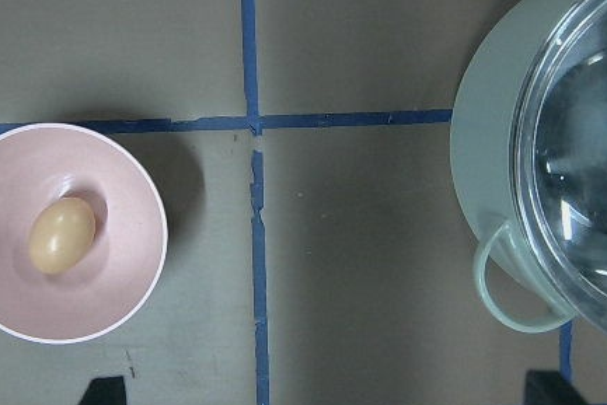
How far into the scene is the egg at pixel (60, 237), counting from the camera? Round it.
About 47 cm.
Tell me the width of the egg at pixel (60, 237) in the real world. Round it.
The egg at pixel (60, 237): about 6 cm.
